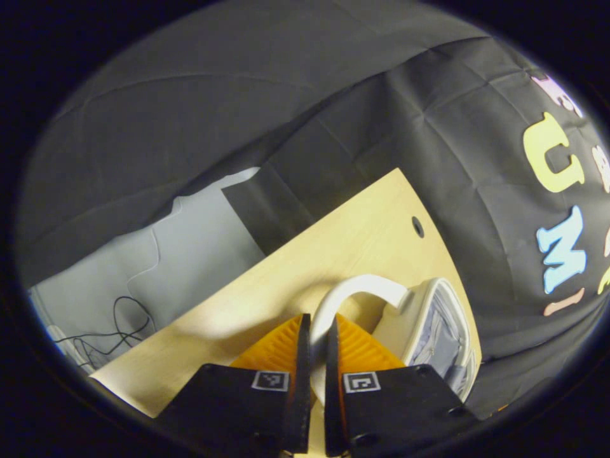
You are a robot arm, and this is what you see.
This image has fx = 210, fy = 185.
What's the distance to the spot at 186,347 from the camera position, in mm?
The range from the camera to the spot at 186,347 is 97 millimeters.
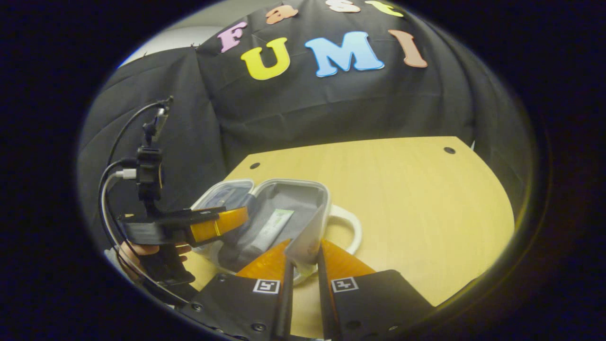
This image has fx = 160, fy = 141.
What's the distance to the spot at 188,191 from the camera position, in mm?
The range from the camera to the spot at 188,191 is 834 millimeters.
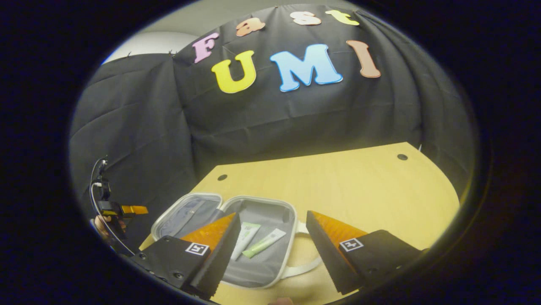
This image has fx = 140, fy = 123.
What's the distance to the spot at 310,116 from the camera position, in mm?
The range from the camera to the spot at 310,116 is 685 millimeters.
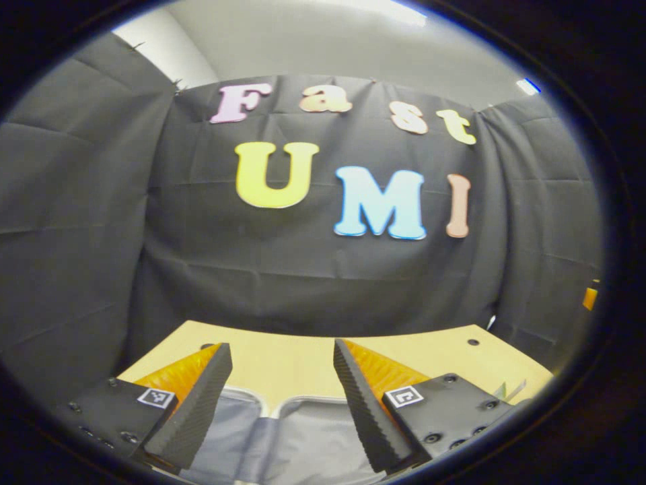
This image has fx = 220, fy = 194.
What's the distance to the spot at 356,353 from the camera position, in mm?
The range from the camera to the spot at 356,353 is 120 millimeters.
